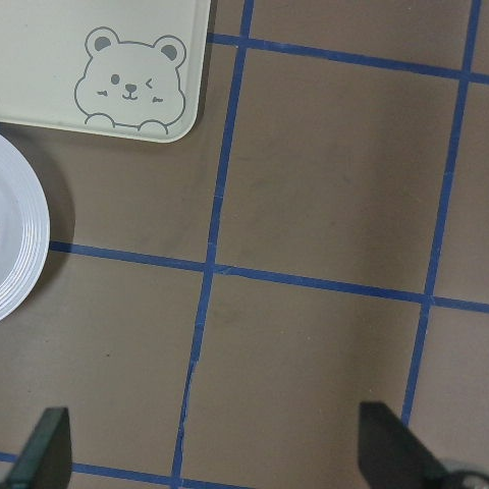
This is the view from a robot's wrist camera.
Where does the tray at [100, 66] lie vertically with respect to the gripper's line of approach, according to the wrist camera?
Up 20.4 centimetres
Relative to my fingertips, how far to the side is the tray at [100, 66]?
Left 9.2 centimetres
